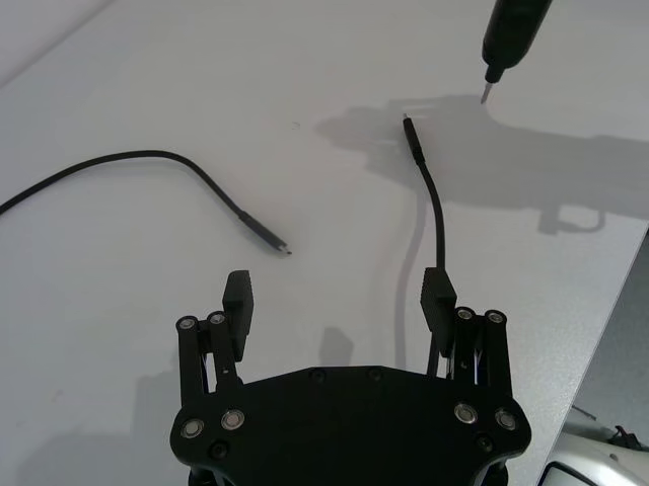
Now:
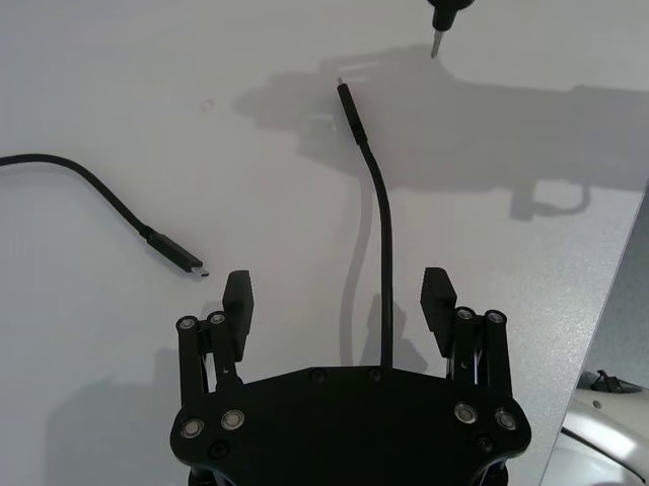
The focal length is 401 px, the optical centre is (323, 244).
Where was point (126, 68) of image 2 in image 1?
[230, 92]
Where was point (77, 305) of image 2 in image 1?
[187, 266]
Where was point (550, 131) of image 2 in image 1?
[572, 167]
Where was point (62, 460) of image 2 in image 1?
[172, 381]
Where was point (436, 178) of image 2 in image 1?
[477, 196]
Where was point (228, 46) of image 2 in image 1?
[311, 81]
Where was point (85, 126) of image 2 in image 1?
[198, 132]
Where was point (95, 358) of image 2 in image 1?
[201, 308]
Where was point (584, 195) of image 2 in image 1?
[600, 218]
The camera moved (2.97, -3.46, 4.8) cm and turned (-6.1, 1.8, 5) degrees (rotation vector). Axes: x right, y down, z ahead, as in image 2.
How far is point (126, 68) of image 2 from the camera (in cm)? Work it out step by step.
Same point in image 1: (230, 92)
Lens distortion: small
Without the rotation = (230, 92) rotated by (6.1, -1.8, -5) degrees = (196, 49)
Disparity in x = 196 - 126 = 70 px
Pixels from centre = 196 - 323 = -127 px
Depth = (focal length * move right - pixels from centre * move ahead) / disparity = (401 * 2.97 - (-127) * 4.8) / 70 = (1190.97 - (-609.6)) / 70 = 1800.57 / 70 = 25.7 cm
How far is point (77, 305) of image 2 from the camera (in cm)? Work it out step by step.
Same point in image 1: (187, 266)
Lens distortion: small
Without the rotation = (187, 266) rotated by (6.1, -1.8, -5) degrees = (174, 236)
Disparity in x = 174 - 77 = 97 px
Pixels from centre = 174 - 323 = -149 px
Depth = (focal length * move right - pixels from centre * move ahead) / disparity = (401 * 2.97 - (-149) * 4.8) / 97 = (1190.97 - (-715.2)) / 97 = 1906.17 / 97 = 19.7 cm
